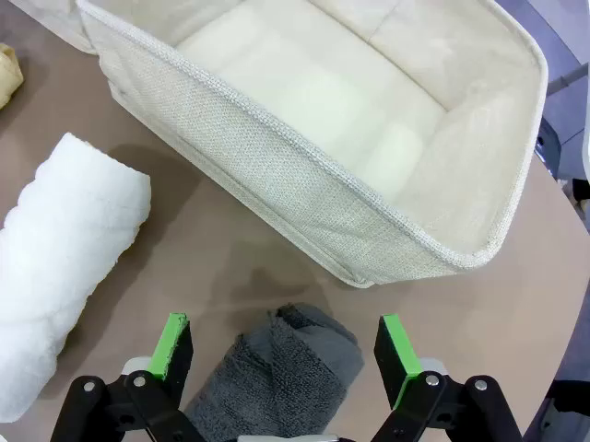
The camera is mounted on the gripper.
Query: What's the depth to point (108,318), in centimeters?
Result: 21.7 cm
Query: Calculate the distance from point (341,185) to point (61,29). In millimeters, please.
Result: 288 mm
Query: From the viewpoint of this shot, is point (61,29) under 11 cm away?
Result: no
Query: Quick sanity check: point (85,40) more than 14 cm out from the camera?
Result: yes
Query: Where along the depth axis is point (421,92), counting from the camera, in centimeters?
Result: 29.2 cm
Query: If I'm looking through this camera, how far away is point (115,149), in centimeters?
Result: 23.3 cm
